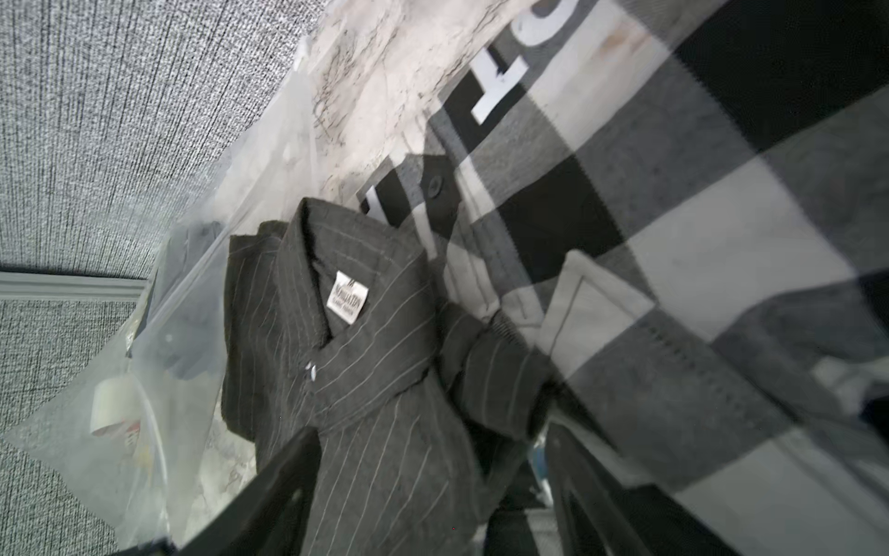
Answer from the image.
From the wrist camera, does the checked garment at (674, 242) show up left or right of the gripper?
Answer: Right.
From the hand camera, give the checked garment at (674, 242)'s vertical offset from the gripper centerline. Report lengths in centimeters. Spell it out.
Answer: Up five centimetres.
